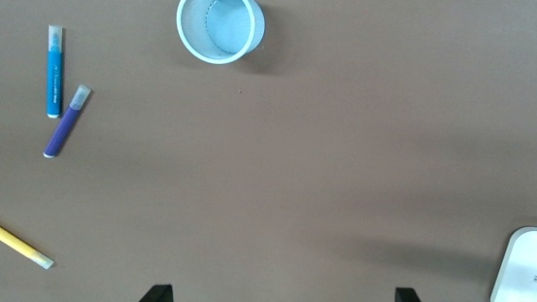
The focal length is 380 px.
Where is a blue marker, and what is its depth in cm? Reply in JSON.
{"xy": [55, 73], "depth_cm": 53.7}
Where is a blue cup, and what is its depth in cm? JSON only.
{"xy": [218, 20], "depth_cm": 51.2}
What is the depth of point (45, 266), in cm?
64.4
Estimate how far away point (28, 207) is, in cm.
61.8
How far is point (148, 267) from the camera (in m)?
0.649
